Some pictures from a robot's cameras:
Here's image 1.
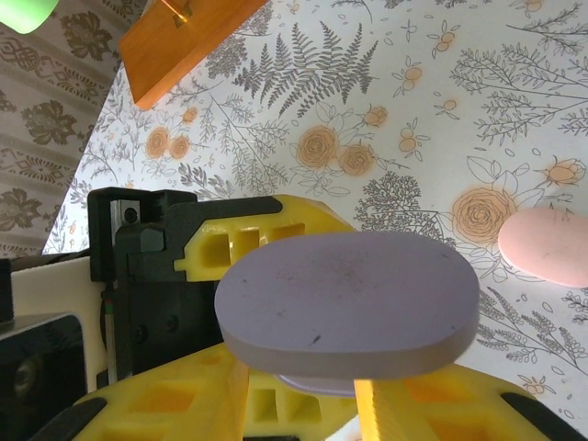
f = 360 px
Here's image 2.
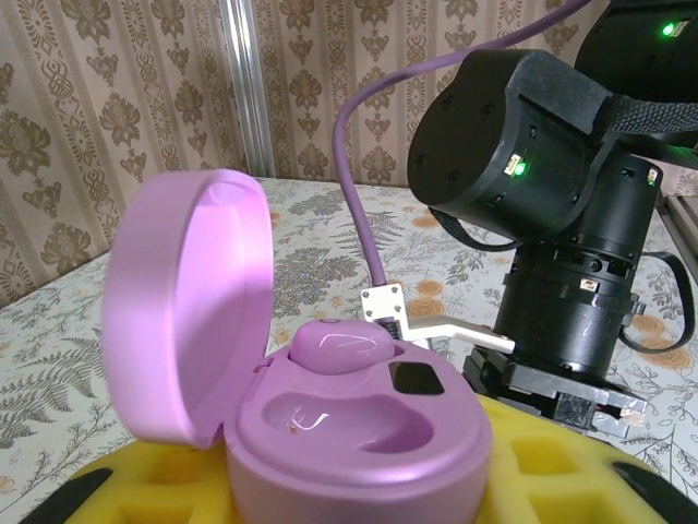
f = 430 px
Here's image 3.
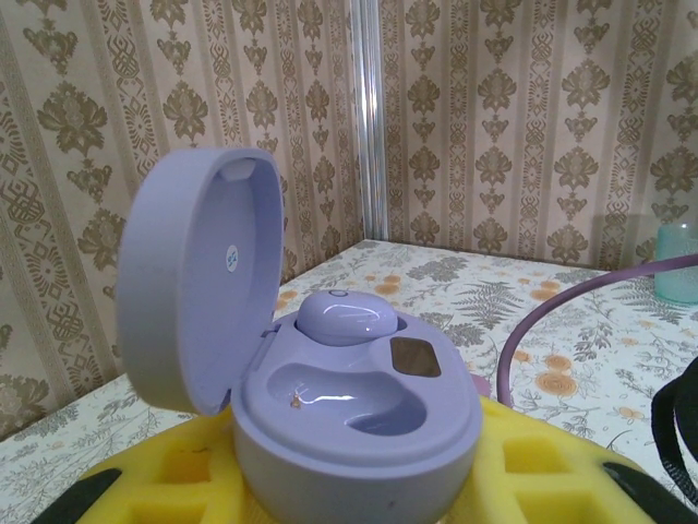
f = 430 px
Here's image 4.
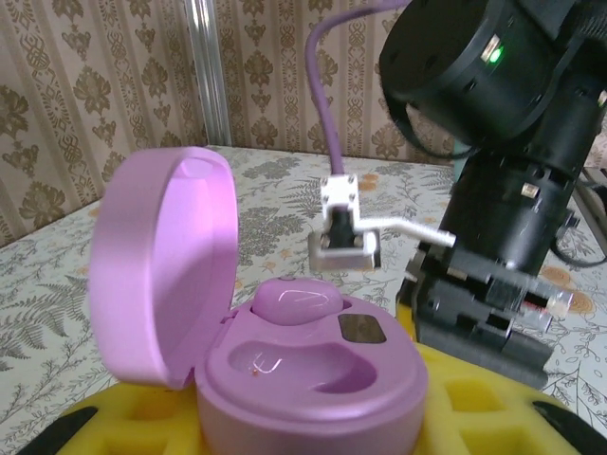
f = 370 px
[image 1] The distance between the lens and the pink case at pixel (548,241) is 21 centimetres.
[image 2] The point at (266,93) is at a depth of 83 centimetres.
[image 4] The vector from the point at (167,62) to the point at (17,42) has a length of 28 centimetres.
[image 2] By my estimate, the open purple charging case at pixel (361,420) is 7 centimetres from the camera.
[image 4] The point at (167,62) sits 72 centimetres from the camera.
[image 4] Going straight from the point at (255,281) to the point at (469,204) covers 25 centimetres.
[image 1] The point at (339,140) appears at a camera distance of 31 centimetres.
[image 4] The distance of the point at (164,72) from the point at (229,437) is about 79 centimetres.
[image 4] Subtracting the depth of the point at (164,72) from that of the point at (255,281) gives -32 centimetres.
